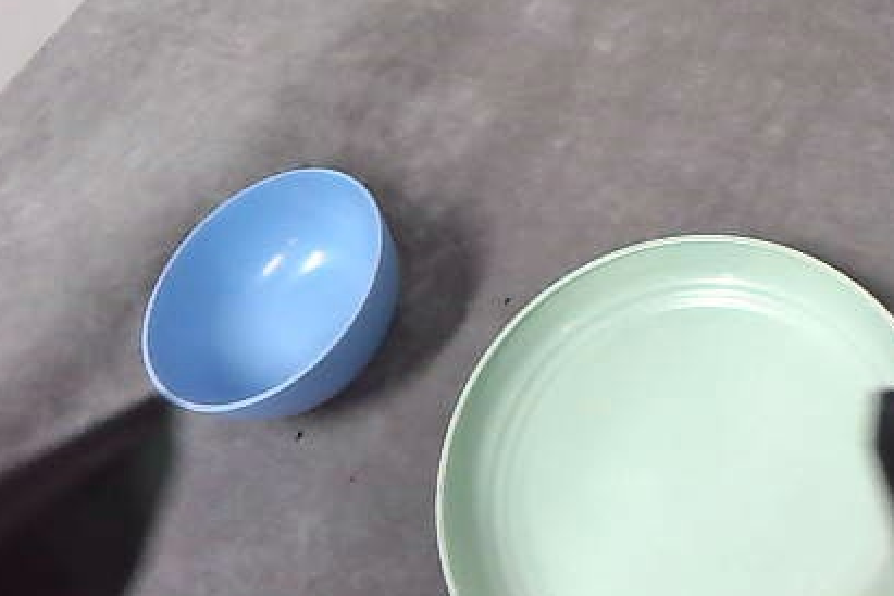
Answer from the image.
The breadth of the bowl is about 13 cm.
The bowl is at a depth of 53 cm.
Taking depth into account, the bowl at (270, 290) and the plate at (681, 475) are 25 cm apart.
